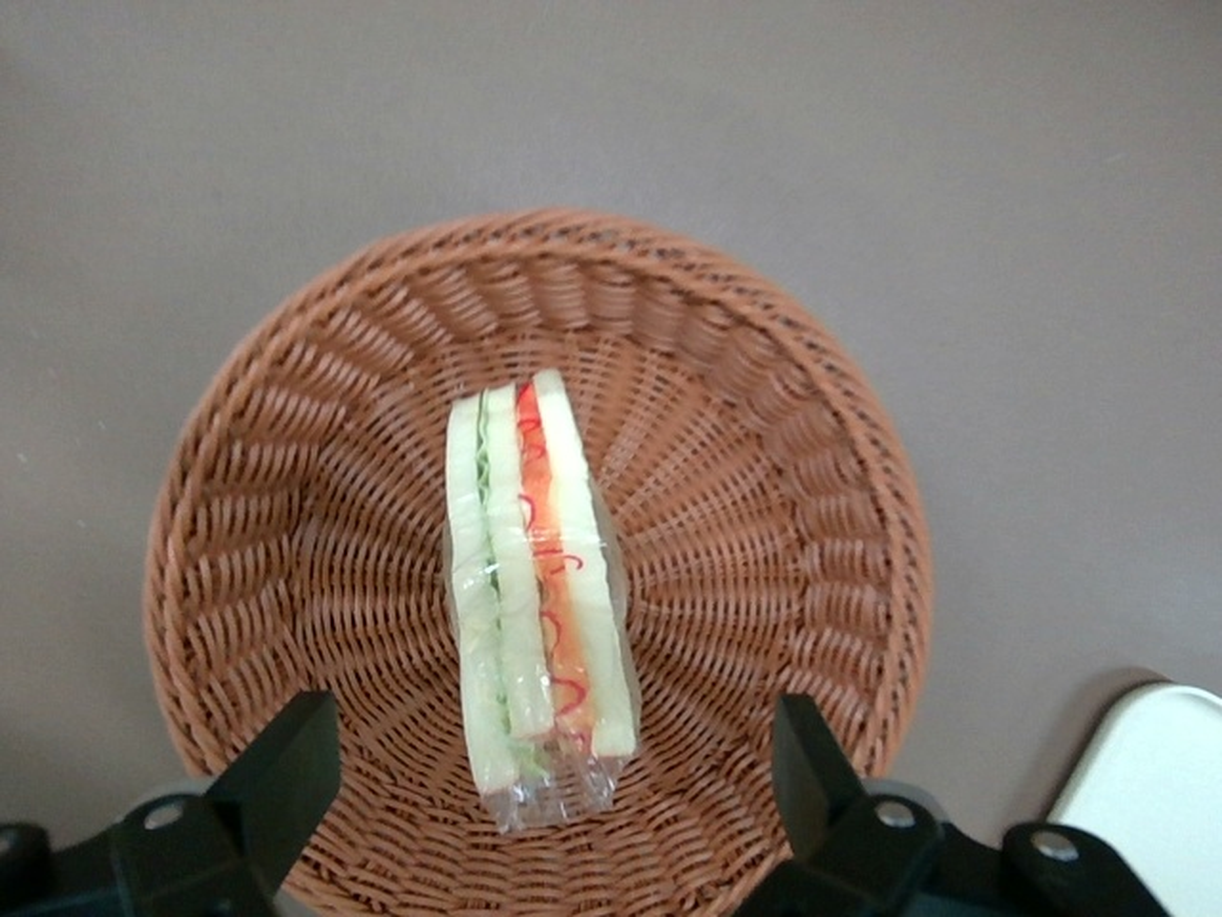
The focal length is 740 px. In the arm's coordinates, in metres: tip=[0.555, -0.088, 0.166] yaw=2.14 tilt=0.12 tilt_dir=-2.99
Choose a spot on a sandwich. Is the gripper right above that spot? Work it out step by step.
Sandwich: pixel (539, 598)
Going straight down, the gripper lands at: (564, 641)
Offset right in the picture ≈ -0.007 m
Offset up in the picture ≈ 0.012 m
Picture right, in the arm's axes = (cos(yaw), sin(yaw)) = (cos(2.14), sin(2.14)) = (-0.539, 0.842)
Picture up, in the arm's axes = (-sin(yaw), cos(yaw)) = (-0.842, -0.539)
Move = offset right * picture right + offset up * picture up = -0.007 * (-0.539, 0.842) + 0.012 * (-0.842, -0.539) = (-0.006, -0.012) m
Target = tip + move = (0.555, -0.088) + (-0.006, -0.012) = (0.549, -0.100) m
Length of the move = sqrt((-0.006)^2 + (-0.012)^2) = 0.013 m
Lined up (within 0.02 m)? 0.013 < 0.02, so yes
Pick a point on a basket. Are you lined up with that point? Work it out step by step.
Basket: pixel (804, 480)
Going straight down, the gripper lands at: (564, 641)
Offset right in the picture ≈ 0.098 m
Offset up in the picture ≈ 0.038 m
Picture right, in the arm's axes = (cos(yaw), sin(yaw)) = (cos(2.14), sin(2.14)) = (-0.539, 0.842)
Picture up, in the arm's axes = (-sin(yaw), cos(yaw)) = (-0.842, -0.539)
Move = offset right * picture right + offset up * picture up = 0.098 * (-0.539, 0.842) + 0.038 * (-0.842, -0.539) = (-0.085, 0.062) m
Target = tip + move = (0.555, -0.088) + (-0.085, 0.062) = (0.470, -0.026) m
Length of the move = sqrt((-0.085)^2 + 0.062^2) = 0.105 m
Lined up (within 0.02 m)? 0.105 >= 0.02, so no
